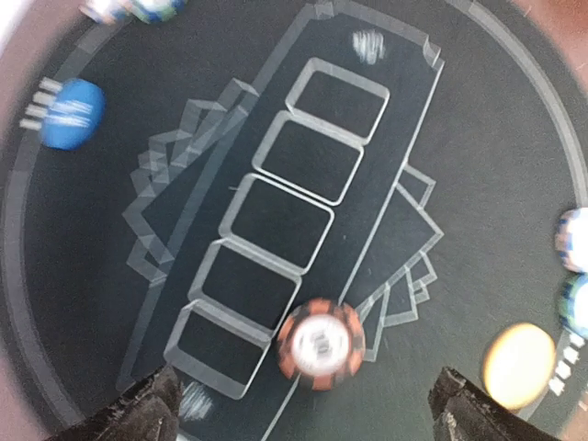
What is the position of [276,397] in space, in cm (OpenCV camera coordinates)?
(-1.4, 8.8, 14.6)

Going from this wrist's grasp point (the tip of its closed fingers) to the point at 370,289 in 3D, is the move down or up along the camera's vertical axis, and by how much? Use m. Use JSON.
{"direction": "up", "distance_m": 0.023}

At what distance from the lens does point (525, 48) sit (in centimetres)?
15.5

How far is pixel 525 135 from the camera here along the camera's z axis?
15.0 cm

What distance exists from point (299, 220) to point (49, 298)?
6.84 inches

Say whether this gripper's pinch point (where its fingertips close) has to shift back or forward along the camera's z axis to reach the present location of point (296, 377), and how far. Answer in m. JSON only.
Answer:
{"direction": "forward", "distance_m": 0.053}

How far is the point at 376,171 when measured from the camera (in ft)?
0.499

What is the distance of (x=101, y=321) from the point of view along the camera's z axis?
5.99 inches

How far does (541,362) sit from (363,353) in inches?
4.62

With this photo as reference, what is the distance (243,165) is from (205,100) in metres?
0.047

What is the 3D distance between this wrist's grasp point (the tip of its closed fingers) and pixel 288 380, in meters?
0.059

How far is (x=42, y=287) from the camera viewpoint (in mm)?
155

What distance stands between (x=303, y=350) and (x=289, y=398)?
0.031 m

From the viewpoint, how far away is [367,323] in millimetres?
147

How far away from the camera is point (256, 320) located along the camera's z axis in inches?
5.87

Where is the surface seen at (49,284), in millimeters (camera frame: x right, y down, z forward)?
(-167, 36, 155)

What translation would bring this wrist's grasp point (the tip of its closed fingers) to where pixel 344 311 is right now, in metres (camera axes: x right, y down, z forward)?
(0.019, -0.014, 0.049)

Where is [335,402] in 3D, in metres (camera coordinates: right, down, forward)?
(0.017, 0.090, 0.144)

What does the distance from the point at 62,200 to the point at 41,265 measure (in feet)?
0.155

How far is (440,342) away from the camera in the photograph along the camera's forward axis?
0.474 ft

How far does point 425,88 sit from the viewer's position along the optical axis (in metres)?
0.155

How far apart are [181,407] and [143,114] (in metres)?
0.172
